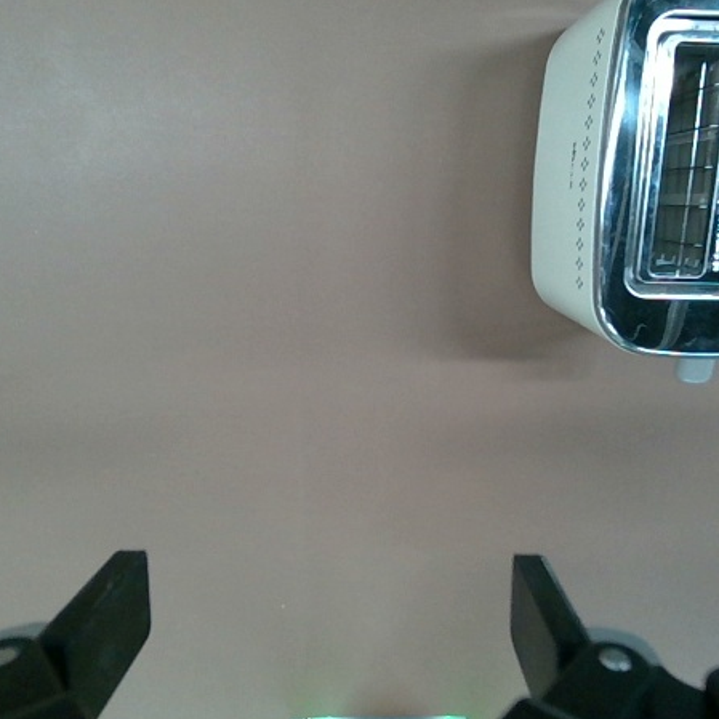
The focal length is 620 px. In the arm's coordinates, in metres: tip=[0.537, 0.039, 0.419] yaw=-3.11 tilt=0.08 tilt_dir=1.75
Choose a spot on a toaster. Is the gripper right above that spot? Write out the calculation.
Toaster: at (711, 165)
Going straight down, the gripper lands at: (354, 318)
Gap right in the image ≈ 0.227 m
Gap up in the image ≈ 0.120 m
Image right, in the arm's axes = (cos(yaw), sin(yaw)) = (cos(-3.11), sin(-3.11)) = (-1.000, -0.032)
Image up, in the arm's axes = (-sin(yaw), cos(yaw)) = (0.032, -1.000)
Move = gap right × image right + gap up × image up = 0.227 × (-1.000, -0.032) + 0.120 × (0.032, -1.000) = (-0.223, -0.127) m
New position = tip + move = (0.537, 0.039) + (-0.223, -0.127) = (0.314, -0.088) m
Distance to move = √((-0.223)² + (-0.127)²) = 0.257 m
Lined up (within 0.02 m)? 0.257 ≥ 0.02, so no
